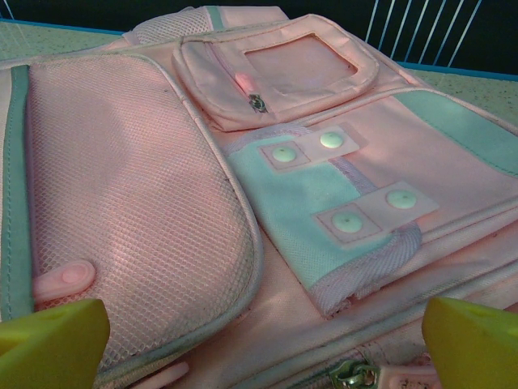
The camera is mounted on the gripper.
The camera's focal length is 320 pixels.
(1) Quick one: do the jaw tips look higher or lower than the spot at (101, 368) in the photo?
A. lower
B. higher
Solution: B
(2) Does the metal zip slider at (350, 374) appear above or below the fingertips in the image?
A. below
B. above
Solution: A
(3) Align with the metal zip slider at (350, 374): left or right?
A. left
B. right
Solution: B
